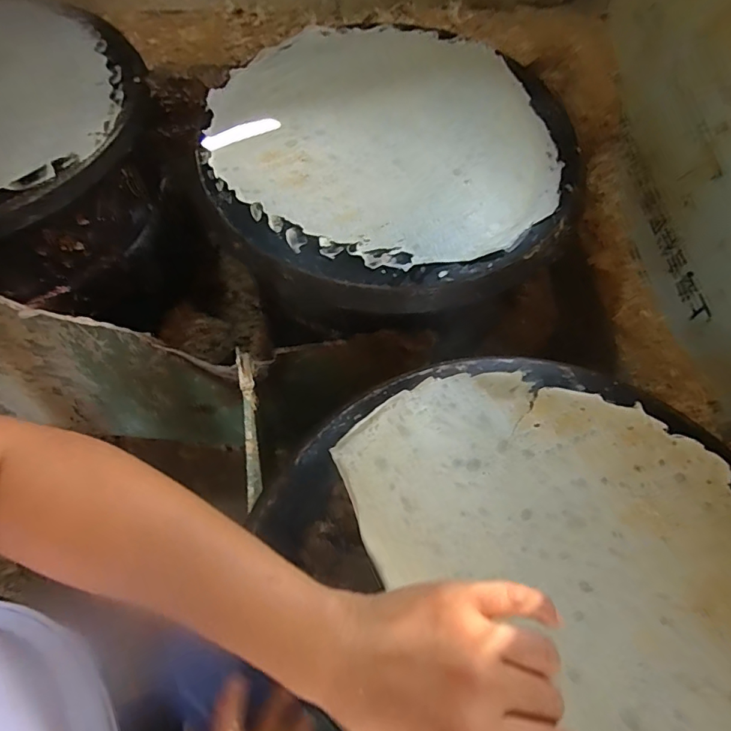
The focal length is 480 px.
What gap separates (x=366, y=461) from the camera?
0.479 metres

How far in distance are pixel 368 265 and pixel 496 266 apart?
0.179 meters

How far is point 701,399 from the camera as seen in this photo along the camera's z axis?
775 mm

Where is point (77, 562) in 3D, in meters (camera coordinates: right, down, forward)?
(-0.149, 0.102, 0.250)

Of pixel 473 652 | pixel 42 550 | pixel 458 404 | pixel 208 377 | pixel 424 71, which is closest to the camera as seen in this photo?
pixel 473 652

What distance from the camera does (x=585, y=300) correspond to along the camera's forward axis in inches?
42.31

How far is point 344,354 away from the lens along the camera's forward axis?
0.906m

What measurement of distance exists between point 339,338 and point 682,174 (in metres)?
0.637

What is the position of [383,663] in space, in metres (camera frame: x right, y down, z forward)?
(0.008, 0.134, 0.217)

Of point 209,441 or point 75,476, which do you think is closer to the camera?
point 75,476

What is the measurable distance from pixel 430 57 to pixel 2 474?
0.925 m

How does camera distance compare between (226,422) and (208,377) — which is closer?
(208,377)

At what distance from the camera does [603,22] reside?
1001 mm

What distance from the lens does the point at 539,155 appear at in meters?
0.760

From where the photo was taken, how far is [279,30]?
1095 millimetres

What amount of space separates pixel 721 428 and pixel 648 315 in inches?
9.25

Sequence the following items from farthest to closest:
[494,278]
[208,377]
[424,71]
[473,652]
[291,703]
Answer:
1. [208,377]
2. [424,71]
3. [494,278]
4. [291,703]
5. [473,652]

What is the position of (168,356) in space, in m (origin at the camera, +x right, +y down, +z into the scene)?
(-0.369, -0.017, 0.903)

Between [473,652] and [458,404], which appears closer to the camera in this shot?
[473,652]

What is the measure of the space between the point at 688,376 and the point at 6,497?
907 mm

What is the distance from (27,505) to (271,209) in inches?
21.62

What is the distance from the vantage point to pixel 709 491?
51.6 centimetres

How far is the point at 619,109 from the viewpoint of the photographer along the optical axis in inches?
37.85
